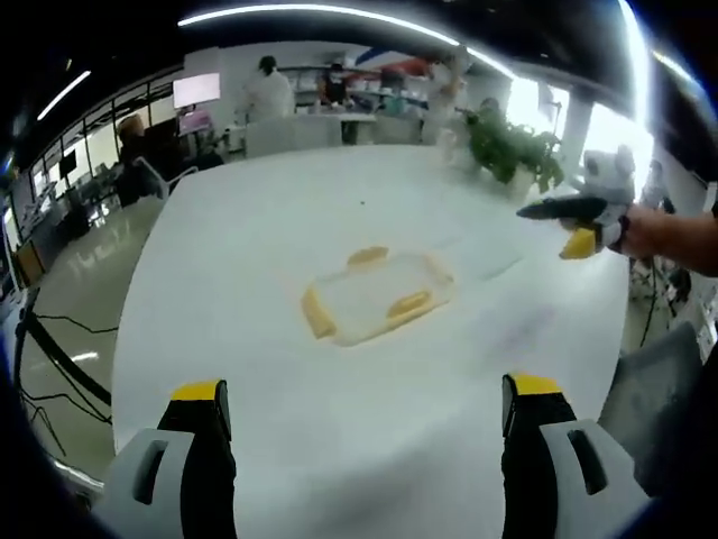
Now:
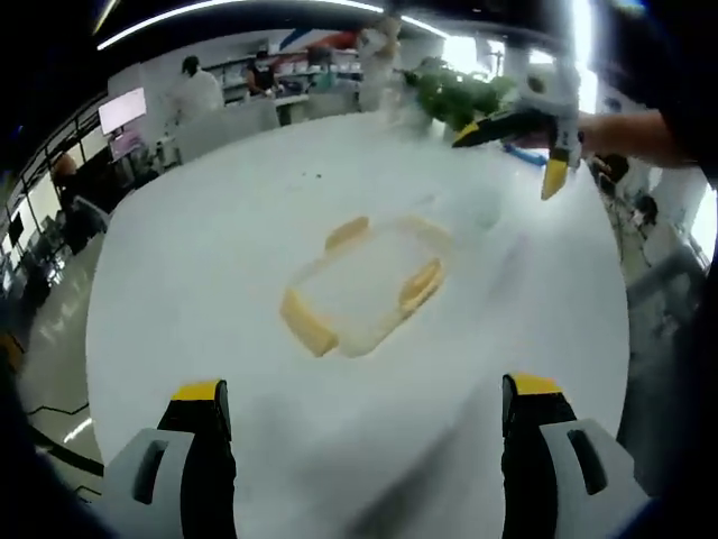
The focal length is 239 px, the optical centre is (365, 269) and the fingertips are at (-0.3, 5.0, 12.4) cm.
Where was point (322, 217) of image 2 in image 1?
[354, 238]
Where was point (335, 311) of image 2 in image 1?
[339, 310]
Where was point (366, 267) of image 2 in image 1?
[373, 285]
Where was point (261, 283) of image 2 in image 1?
[291, 277]
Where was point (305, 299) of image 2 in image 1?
[320, 296]
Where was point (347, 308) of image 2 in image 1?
[349, 311]
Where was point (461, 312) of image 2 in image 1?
[437, 337]
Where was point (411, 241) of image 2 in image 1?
[417, 274]
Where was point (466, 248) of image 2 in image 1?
[464, 289]
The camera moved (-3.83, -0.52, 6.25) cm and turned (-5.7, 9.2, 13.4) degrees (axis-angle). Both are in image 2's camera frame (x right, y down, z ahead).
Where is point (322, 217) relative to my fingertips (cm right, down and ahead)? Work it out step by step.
Same point in image 1: (354, 238)
Lens distortion: small
Corrected for the turn = (354, 238) rotated by (5.7, -9.2, -13.4) degrees = (305, 221)
Disparity in x = 305 - 322 = -17 px
Pixels from centre = 305 - 365 = -60 px
Depth = (focal length * move right - pixels from centre * move ahead) / disparity = (239 * (-3.83) - (-60) * 6.25) / (-17) = (-915.37 - (-375)) / (-17) = -540.37 / (-17) = 31.8 cm
Right of the camera ~ -6.0 cm
Down from the camera ~ -7.2 cm
From the fingertips = (right, down, depth) - fingertips = (-6.0, -7.2, 31.8) - (-0.3, 5.0, 12.4) = (-5.7, -12.2, 19.4) cm
Between the fingers? no
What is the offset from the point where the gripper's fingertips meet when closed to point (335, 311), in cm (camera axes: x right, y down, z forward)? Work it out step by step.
Same point in image 1: (339, 310)
Lens distortion: small
Corrected for the turn = (339, 310) rotated by (5.7, -9.2, -13.4) degrees = (308, 296)
Disparity in x = 308 - 335 = -27 px
Pixels from centre = 308 - 365 = -57 px
Depth = (focal length * move right - pixels from centre * move ahead) / disparity = (239 * (-3.83) - (-57) * 6.25) / (-27) = (-915.37 - (-356.25)) / (-27) = -559.12 / (-27) = 20.7 cm
Right of the camera = (x - centre x) * depth / focal length = (335 - 365) * 20.7 / 239 = -2.6 cm
Down from the camera = (y - centre y) * depth / focal length = (311 - 269) * 20.7 / 239 = 3.6 cm
From the fingertips = (right, down, depth) - fingertips = (-2.6, 3.6, 20.7) - (-0.3, 5.0, 12.4) = (-2.3, -1.4, 8.3) cm
Between the fingers? no
